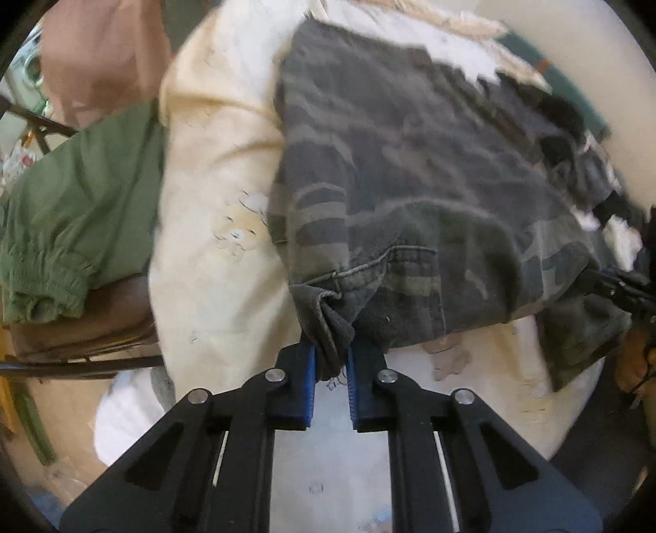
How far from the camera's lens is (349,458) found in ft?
0.442

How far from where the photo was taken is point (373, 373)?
8.2cm

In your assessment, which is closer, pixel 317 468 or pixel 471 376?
pixel 317 468

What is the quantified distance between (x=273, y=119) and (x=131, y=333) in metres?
0.256

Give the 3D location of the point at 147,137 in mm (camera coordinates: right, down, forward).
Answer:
(-212, -148, 211)

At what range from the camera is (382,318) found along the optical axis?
0.405ft

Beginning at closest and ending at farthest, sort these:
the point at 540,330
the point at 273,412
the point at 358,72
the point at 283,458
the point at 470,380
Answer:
the point at 273,412, the point at 283,458, the point at 470,380, the point at 540,330, the point at 358,72

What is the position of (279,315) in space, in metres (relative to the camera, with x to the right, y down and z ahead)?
(-0.031, 0.032, 0.156)

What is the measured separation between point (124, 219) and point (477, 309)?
0.302 metres

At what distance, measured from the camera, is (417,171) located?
0.201m

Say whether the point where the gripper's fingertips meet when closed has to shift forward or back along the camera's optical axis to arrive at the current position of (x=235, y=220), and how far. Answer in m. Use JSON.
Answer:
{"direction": "forward", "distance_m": 0.040}

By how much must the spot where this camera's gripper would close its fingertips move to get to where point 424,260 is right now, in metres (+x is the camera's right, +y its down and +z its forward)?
(0.052, -0.037, 0.000)

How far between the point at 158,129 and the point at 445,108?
36.9 centimetres

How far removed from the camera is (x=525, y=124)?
306 millimetres

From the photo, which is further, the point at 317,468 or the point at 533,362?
the point at 533,362

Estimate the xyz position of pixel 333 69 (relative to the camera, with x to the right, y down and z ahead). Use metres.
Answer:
(0.005, -0.216, 0.220)

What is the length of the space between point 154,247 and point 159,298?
59 mm

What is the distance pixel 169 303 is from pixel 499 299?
24.3cm

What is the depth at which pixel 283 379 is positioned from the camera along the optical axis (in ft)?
0.248

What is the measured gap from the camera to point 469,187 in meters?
0.208

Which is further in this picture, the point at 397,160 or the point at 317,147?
the point at 397,160

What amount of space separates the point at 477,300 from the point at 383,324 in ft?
0.220

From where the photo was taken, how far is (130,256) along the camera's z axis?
18.7 cm

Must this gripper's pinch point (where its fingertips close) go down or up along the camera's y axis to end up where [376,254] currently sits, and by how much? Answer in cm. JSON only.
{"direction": "up", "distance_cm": 4.0}

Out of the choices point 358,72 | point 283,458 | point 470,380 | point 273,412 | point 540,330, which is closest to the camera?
point 273,412

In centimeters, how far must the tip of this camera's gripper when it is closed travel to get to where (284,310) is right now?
3.9

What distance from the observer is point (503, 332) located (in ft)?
0.630
